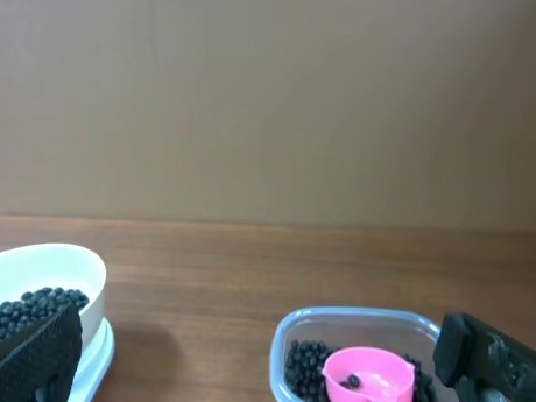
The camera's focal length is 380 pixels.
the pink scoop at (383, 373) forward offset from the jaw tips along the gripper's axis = 17 cm
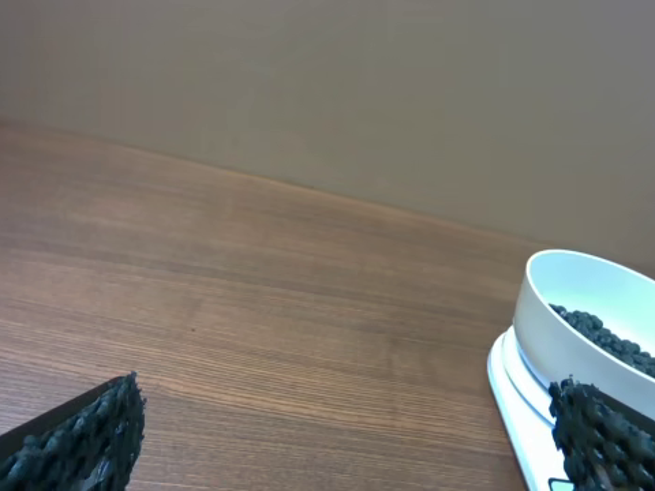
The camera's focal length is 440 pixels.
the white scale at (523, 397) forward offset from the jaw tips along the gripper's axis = 17 cm
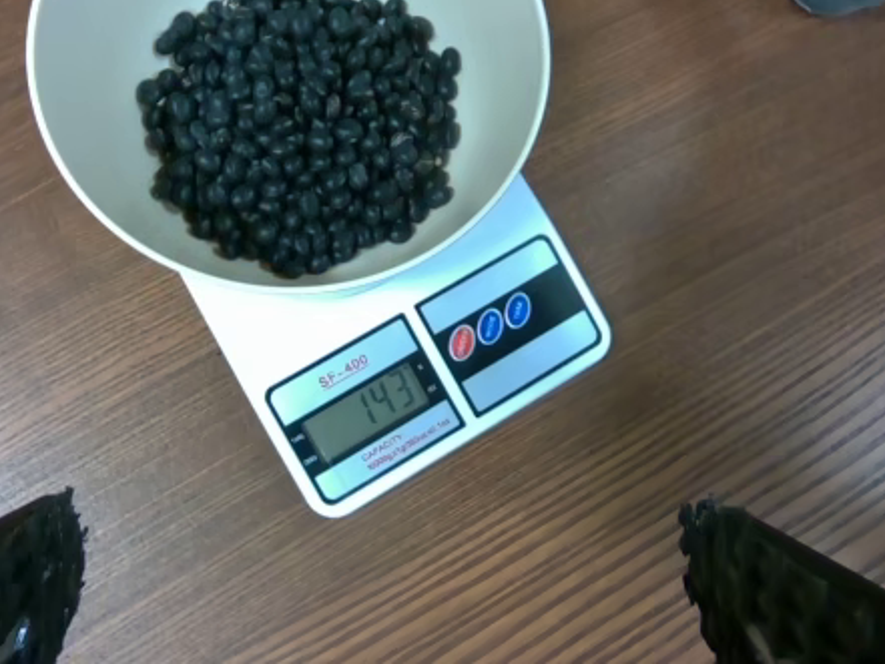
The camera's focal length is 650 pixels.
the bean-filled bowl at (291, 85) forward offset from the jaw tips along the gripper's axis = 20 cm
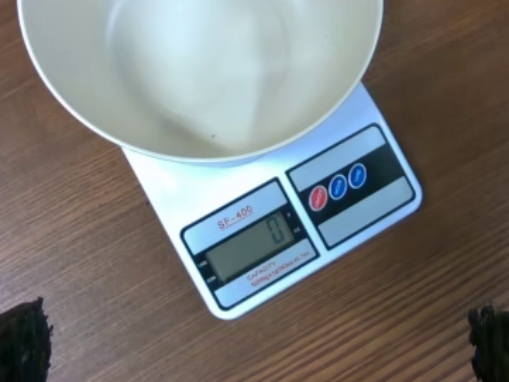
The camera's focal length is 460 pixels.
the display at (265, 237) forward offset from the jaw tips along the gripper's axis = 16 cm
